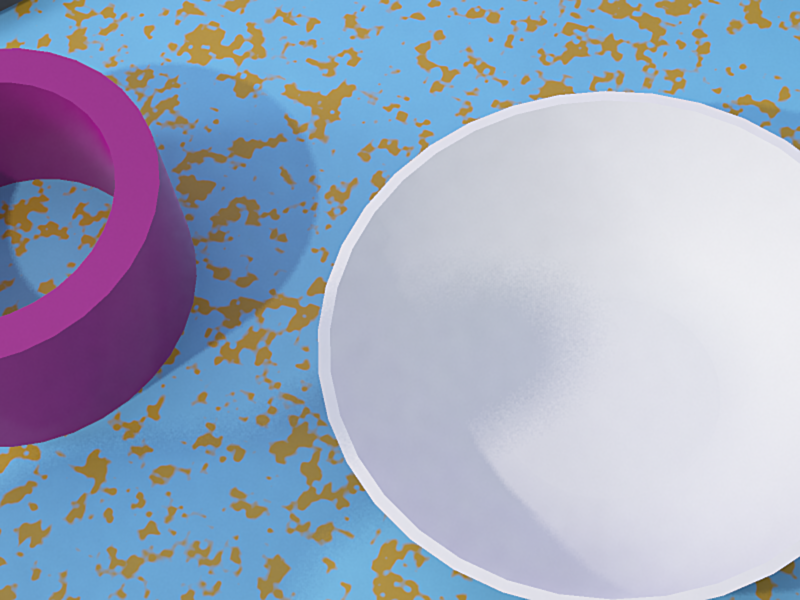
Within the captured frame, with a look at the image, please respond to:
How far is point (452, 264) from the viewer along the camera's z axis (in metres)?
0.447

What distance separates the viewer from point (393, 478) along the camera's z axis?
0.404 m

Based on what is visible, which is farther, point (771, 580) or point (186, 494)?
point (186, 494)

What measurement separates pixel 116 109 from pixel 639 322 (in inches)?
5.99

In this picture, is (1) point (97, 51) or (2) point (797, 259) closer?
(2) point (797, 259)

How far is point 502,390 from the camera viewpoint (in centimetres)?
44.0

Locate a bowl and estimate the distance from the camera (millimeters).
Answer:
[579,349], 444 millimeters

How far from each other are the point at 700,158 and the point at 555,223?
0.043 meters

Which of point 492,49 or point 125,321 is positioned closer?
point 125,321

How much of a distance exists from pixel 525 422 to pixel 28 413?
0.430 feet

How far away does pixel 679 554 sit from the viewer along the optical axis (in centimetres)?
40.3

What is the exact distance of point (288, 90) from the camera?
501 mm

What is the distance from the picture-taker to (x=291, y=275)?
18.44 inches

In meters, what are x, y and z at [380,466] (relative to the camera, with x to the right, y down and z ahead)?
(-0.005, 0.041, 0.403)

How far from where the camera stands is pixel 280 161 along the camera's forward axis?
488mm

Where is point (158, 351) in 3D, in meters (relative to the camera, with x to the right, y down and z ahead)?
(-0.066, 0.014, 0.452)

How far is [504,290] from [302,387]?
6.1cm

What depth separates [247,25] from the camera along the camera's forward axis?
0.515m
